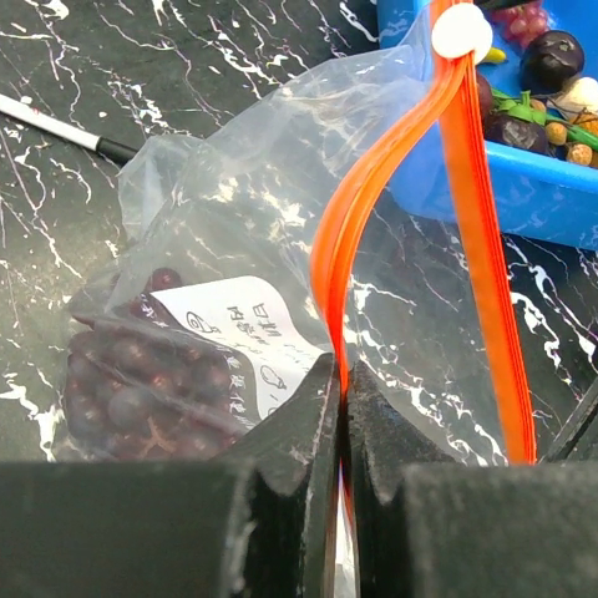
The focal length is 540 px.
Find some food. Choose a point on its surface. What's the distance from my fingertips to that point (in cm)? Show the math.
Where the fingertips would meet: pixel (343, 372), depth ≈ 14.9 cm
Food: pixel (552, 61), depth ≈ 53.7 cm
Ahead = object depth − fingertip depth = 53.7 − 14.9 = 38.8 cm
Right of the fingertips ≈ 20.5 cm
Down from the fingertips ≈ -26.3 cm
Straight-line distance = √(ahead² + right² + down²) = √(38.8² + 20.5² + (-26.3)²) = 51.2 cm
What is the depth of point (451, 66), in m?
0.149
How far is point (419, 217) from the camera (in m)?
0.463
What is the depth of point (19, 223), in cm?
33.7
